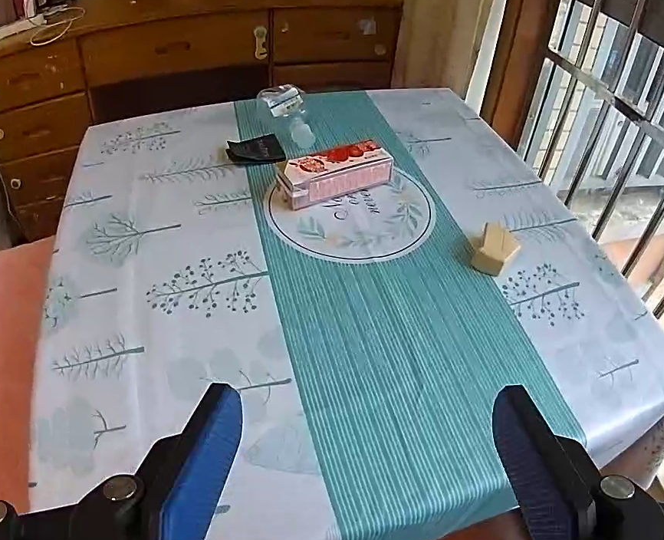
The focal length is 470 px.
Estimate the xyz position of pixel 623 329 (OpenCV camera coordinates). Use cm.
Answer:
(31.3, 6.3, 43.4)

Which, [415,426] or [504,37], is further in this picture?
[504,37]

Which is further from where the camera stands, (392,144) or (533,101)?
(533,101)

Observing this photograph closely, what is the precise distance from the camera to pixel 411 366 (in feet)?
1.313

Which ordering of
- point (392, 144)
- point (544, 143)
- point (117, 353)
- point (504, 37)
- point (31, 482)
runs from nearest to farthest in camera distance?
point (31, 482) < point (117, 353) < point (392, 144) < point (504, 37) < point (544, 143)

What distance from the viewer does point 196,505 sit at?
0.082m

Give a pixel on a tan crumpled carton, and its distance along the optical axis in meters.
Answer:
(494, 248), 0.475 meters

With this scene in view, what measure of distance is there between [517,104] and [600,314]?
764 mm

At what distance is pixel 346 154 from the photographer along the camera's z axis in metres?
0.555

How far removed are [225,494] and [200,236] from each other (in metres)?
0.286

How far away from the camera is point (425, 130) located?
2.264ft

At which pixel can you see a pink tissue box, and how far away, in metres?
(335, 172), 0.536 metres

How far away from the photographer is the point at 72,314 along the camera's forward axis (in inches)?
16.57

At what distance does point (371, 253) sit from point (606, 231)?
68.1 cm

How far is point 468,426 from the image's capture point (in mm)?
360

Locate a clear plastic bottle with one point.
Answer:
(283, 103)

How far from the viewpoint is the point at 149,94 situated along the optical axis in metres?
1.102

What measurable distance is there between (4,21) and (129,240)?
1122 millimetres

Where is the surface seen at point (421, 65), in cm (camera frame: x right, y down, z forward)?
(20.6, -48.5, 102.6)

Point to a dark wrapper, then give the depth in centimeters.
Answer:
(256, 151), 61.3 centimeters

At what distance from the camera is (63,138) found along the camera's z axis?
110.9cm
